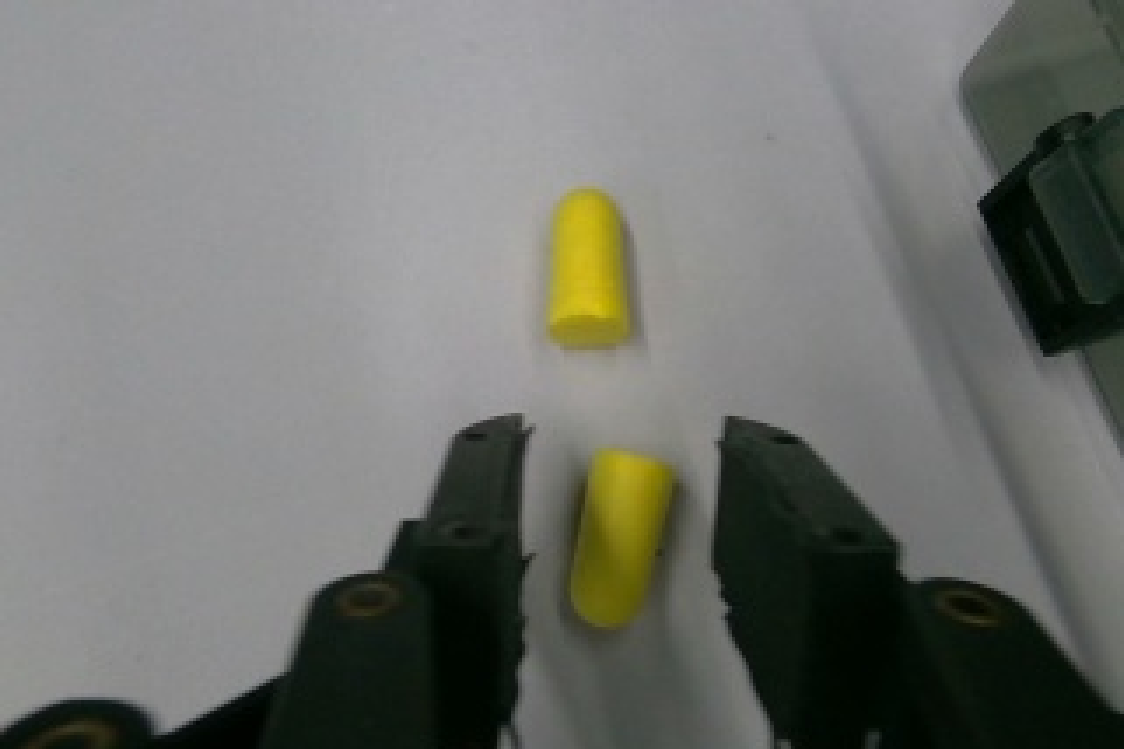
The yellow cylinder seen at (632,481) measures 0.4 inches across.
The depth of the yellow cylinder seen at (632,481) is 4.2 inches.
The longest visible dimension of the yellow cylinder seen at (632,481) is 1.0 inches.
